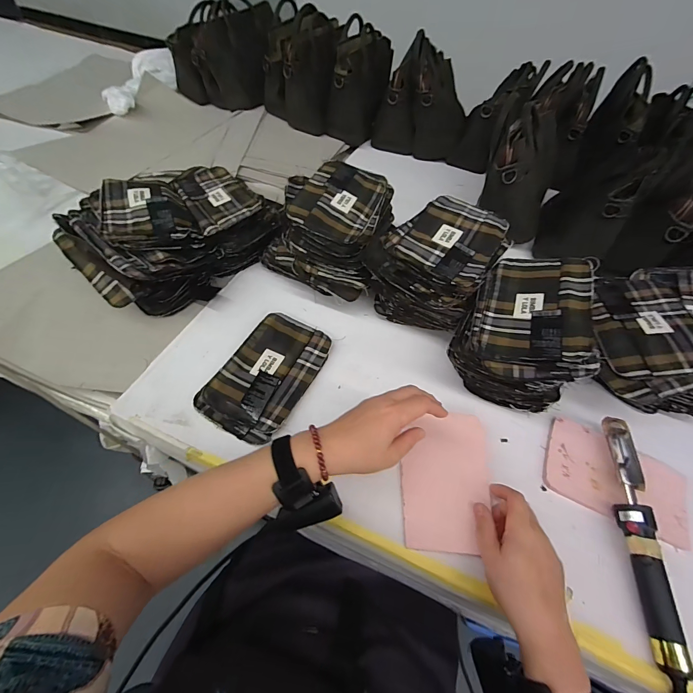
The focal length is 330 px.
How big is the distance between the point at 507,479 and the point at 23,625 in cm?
49.5

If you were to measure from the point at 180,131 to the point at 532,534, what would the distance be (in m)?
1.34

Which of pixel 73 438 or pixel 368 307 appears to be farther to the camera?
pixel 73 438

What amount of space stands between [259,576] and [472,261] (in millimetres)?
577

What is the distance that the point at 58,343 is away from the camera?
1.823 feet

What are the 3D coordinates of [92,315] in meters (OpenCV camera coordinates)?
(-0.451, -0.055, 0.589)

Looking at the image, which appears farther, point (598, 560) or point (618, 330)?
point (618, 330)

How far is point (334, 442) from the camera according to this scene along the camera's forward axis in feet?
1.11

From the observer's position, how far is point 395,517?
0.42 m

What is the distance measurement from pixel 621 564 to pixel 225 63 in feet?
4.61

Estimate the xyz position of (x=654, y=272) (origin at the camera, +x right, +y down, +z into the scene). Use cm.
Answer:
(52.8, -12.7, 56.9)

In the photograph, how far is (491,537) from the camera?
0.36m

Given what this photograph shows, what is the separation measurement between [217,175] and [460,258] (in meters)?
0.52

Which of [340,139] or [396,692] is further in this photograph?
[340,139]

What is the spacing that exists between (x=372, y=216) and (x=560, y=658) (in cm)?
60.5

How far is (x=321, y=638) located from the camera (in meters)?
0.42

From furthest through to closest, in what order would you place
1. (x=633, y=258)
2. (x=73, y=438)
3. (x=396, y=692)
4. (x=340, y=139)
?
(x=73, y=438) > (x=340, y=139) > (x=633, y=258) > (x=396, y=692)

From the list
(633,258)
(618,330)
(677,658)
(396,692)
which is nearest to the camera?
(677,658)

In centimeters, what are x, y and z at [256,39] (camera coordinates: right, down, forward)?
(-25.8, -87.8, 94.9)

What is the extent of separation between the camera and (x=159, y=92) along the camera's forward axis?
106.0cm

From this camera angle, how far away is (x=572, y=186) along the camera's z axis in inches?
33.37

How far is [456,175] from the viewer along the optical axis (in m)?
0.90

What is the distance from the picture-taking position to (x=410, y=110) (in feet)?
2.79
